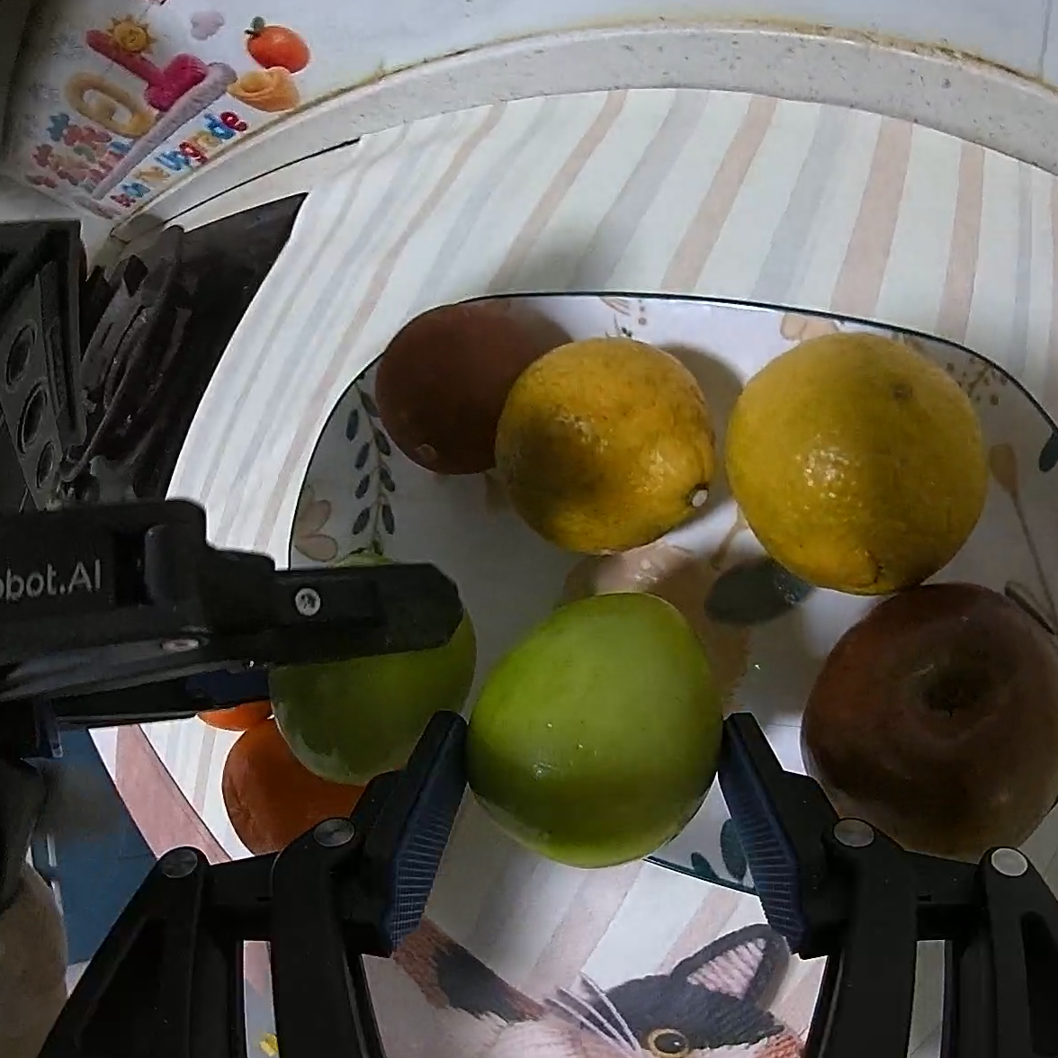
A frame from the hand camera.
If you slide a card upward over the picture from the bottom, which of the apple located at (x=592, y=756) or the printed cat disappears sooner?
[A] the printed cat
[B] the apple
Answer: [A]
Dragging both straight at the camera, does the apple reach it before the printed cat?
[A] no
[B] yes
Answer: [B]
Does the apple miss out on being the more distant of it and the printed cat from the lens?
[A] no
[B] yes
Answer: [B]
